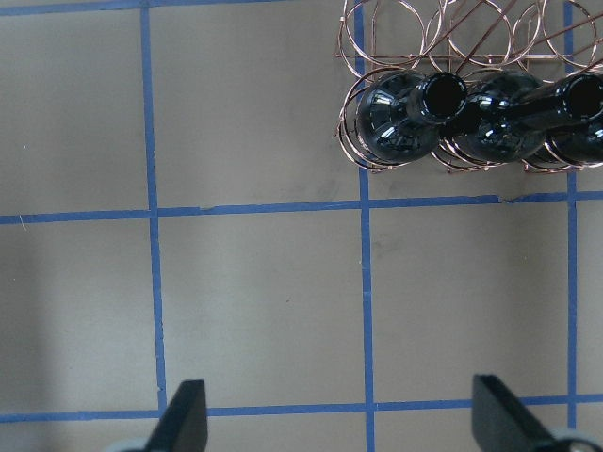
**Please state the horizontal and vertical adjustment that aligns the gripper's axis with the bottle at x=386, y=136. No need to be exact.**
right: 2 inches and up: 4 inches

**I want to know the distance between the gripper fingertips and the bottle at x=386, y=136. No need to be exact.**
roughly 9 inches

